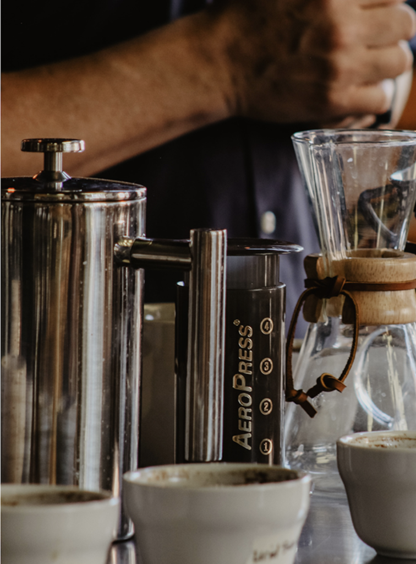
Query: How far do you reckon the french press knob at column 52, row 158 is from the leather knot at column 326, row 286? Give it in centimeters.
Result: 21 centimeters
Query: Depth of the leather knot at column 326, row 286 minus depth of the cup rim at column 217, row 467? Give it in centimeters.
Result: 17 centimeters
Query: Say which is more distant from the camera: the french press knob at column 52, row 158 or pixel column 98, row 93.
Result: Pixel column 98, row 93
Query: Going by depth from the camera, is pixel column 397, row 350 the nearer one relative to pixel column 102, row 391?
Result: No
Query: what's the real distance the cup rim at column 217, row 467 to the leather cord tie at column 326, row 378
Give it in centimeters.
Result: 17 centimeters
